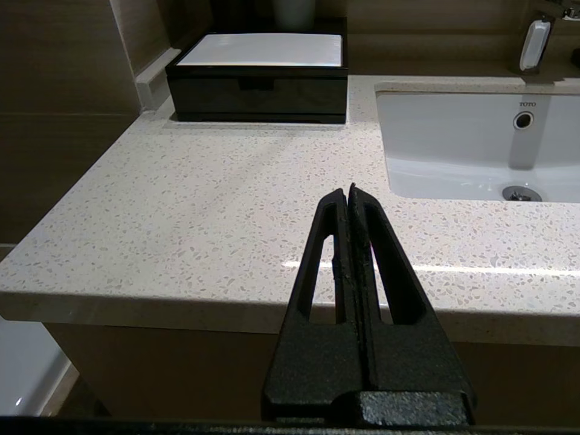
Which is the more faraway one, the spot at x=27, y=51 or the spot at x=464, y=291?
Answer:
In this photo, of the spot at x=27, y=51 and the spot at x=464, y=291, the more distant one is the spot at x=27, y=51.
Which is the more distant of the spot at x=29, y=285 and the spot at x=133, y=19?
Answer:
Between the spot at x=29, y=285 and the spot at x=133, y=19, the object deeper in the scene is the spot at x=133, y=19.
how far apart the spot at x=27, y=51 and the spot at x=98, y=122
[centimetres]
Answer:
The straight-line distance between the spot at x=27, y=51 and the spot at x=98, y=122 is 11 centimeters.
Estimate the camera's range to the spot at x=39, y=368. [centimetres]
Answer:
The spot at x=39, y=368 has a depth from the camera of 51 centimeters.
Distance from camera: which is greater, the spot at x=563, y=390 or the spot at x=98, y=122?
Answer:
When the spot at x=563, y=390 and the spot at x=98, y=122 are compared by camera distance, the farther is the spot at x=98, y=122.
